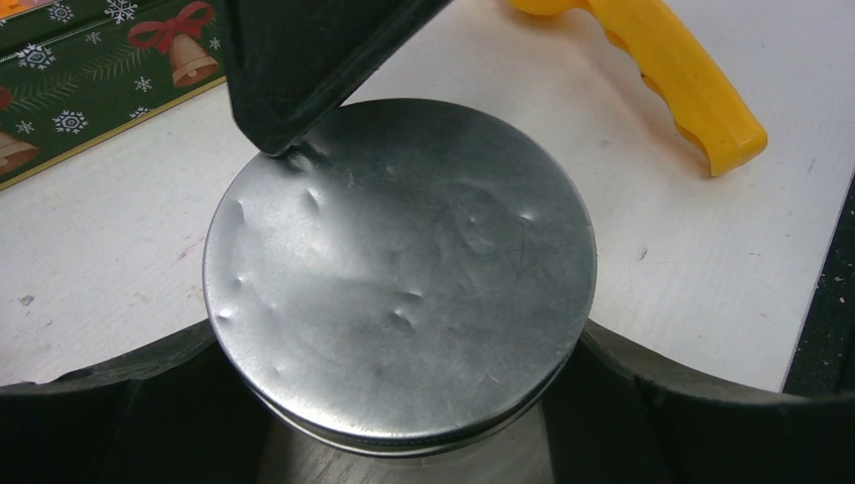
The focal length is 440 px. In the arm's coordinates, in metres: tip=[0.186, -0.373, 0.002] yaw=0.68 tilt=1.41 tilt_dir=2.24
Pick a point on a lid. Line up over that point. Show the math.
Lid: pixel (401, 256)
Going straight down, the gripper lands at: (410, 297)
Gap right in the picture ≈ -0.001 m
Gap up in the picture ≈ -0.019 m (measured parallel to the ground, though from here the point appears above the landing spot)
Picture right, in the arm's axes = (cos(yaw), sin(yaw)) = (cos(0.68), sin(0.68)) = (0.778, 0.629)
Picture up, in the arm's axes = (-sin(yaw), cos(yaw)) = (-0.629, 0.778)
Move = gap right × picture right + gap up × picture up = -0.001 × (0.778, 0.629) + (-0.019) × (-0.629, 0.778) = (0.011, -0.015) m
New position = tip + move = (0.186, -0.373) + (0.011, -0.015) = (0.197, -0.388) m
Length of the move = √(0.011² + (-0.015)²) = 0.019 m
Lined up to begin with (within 0.02 m)? 0.019 < 0.02, so yes
